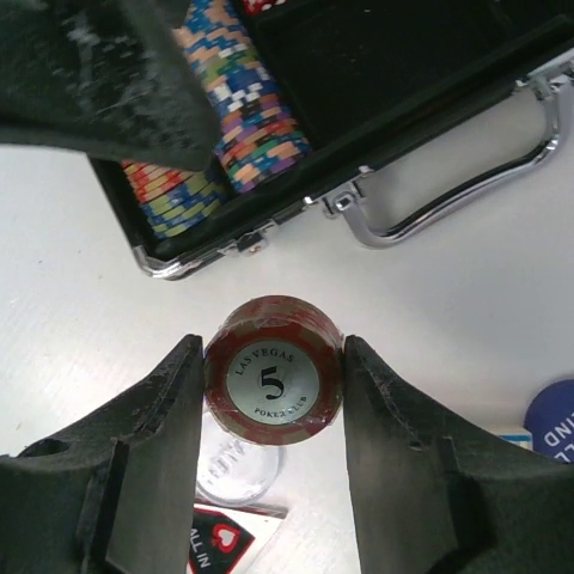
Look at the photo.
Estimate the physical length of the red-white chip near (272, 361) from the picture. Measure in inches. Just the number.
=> 1.6
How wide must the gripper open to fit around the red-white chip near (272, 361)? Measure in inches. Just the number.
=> 1.2
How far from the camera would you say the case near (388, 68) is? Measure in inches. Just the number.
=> 9.9
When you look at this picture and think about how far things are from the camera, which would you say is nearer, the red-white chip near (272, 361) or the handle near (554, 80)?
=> red-white chip
